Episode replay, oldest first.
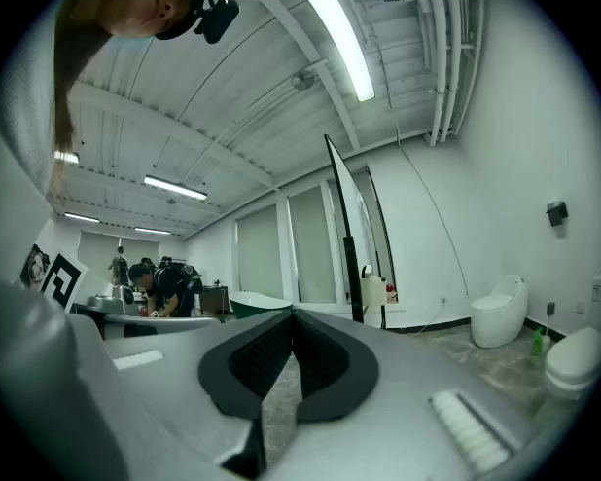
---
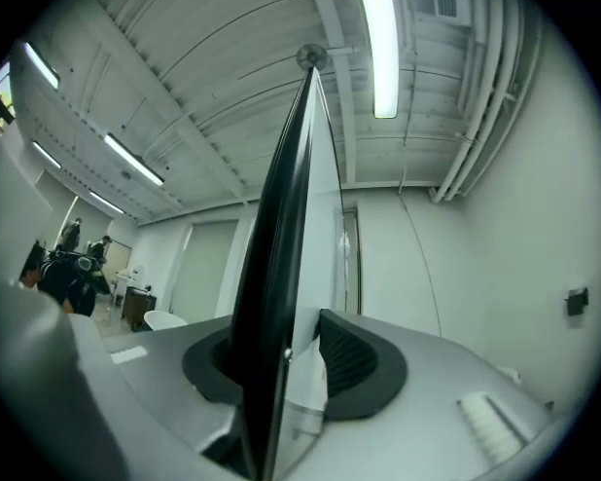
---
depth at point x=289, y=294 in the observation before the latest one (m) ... 2.27
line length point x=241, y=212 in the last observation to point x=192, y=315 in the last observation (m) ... 1.83
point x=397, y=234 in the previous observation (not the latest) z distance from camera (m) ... 1.63
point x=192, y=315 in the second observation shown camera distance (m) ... 1.80
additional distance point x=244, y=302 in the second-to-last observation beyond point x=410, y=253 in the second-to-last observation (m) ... 0.70
